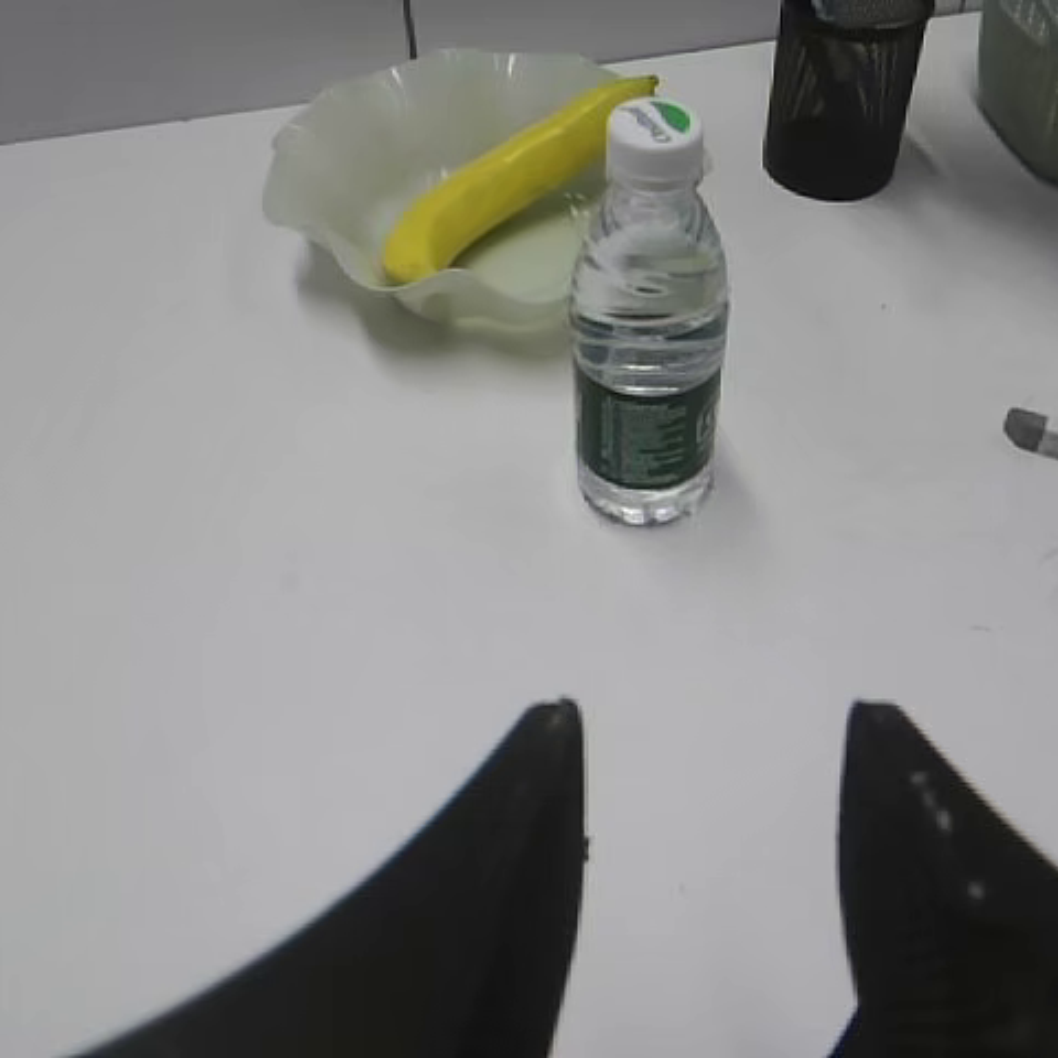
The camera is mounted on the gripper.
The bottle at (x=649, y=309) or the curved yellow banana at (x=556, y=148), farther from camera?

The curved yellow banana

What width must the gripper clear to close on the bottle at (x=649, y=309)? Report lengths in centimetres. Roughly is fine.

6 centimetres

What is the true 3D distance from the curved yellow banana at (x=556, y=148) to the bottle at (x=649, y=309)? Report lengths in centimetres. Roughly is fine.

22 centimetres

